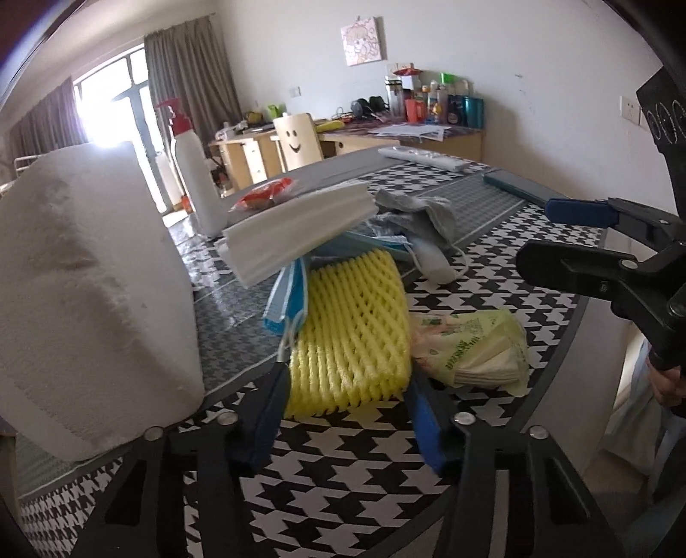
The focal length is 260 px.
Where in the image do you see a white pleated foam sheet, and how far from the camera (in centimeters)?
[296, 232], 16.8 centimeters

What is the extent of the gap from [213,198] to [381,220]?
21.4cm

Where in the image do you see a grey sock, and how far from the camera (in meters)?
[424, 210], 0.201 meters

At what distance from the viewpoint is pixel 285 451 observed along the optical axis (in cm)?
11.7

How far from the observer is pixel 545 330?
14.4 centimetres

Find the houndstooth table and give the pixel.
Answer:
(364,464)

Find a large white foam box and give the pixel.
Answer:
[85,296]

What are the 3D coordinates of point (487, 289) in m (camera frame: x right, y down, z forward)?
(0.108, -0.007, 0.181)

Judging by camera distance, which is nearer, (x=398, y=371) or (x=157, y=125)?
(x=398, y=371)

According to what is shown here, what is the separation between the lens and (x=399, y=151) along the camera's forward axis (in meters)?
0.447

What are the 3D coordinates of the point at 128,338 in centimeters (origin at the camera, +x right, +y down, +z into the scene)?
(-9.7, 1.7, 8.8)

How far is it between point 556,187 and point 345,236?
3.581 feet

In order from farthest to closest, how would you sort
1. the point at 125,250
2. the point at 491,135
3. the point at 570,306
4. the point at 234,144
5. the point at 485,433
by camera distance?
1. the point at 234,144
2. the point at 491,135
3. the point at 570,306
4. the point at 125,250
5. the point at 485,433

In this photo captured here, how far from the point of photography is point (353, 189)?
189mm

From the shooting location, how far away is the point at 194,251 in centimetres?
29.5

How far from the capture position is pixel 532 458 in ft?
0.169

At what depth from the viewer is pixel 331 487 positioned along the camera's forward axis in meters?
0.102

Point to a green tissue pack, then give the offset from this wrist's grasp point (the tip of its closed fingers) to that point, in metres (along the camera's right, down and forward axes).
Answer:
(476, 348), offset (0.063, -0.011, -0.016)

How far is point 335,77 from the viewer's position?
51.46 inches

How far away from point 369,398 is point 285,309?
0.253ft

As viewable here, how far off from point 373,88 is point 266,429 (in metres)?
1.672

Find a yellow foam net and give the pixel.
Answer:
(349,331)

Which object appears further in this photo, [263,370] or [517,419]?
[263,370]
